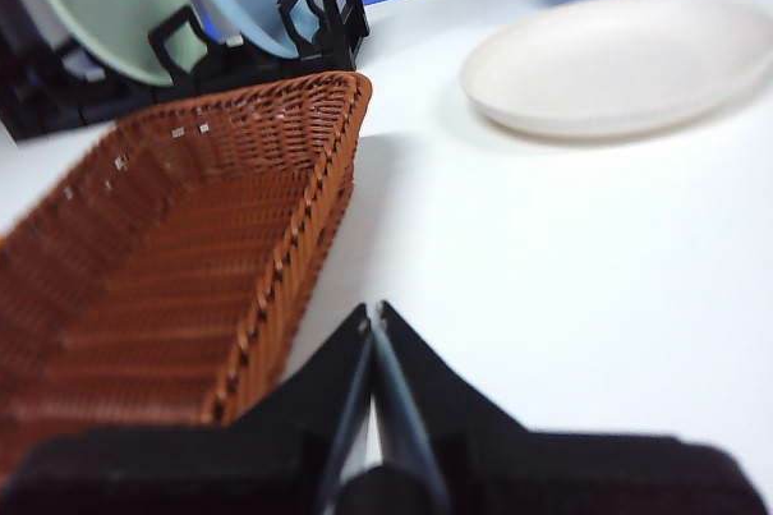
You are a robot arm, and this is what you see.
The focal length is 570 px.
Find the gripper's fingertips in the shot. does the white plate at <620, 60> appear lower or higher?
higher

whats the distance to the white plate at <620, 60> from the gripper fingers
38.8 centimeters

